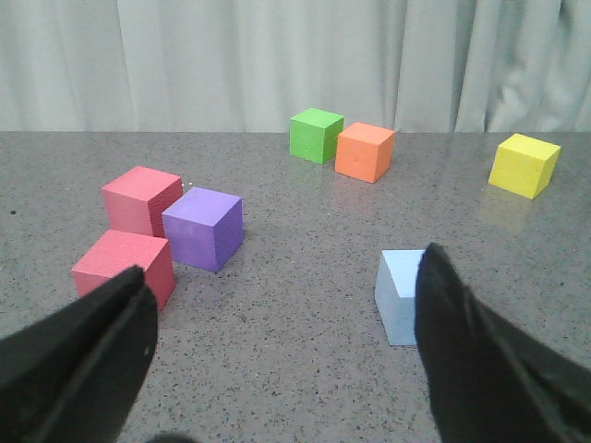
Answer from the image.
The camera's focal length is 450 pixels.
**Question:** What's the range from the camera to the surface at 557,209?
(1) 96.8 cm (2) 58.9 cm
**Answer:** 2

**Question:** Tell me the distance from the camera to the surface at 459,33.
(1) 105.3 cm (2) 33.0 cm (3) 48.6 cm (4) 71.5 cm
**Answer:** 4

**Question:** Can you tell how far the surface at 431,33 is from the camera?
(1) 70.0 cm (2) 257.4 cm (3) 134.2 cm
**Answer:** 1

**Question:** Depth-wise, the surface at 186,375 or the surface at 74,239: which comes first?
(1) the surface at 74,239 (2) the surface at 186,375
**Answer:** 2

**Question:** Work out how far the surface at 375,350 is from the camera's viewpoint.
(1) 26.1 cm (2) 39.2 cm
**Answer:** 2

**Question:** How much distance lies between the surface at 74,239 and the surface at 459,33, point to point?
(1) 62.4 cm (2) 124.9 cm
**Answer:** 1

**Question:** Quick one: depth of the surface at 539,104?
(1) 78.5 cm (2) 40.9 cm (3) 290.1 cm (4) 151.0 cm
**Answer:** 1

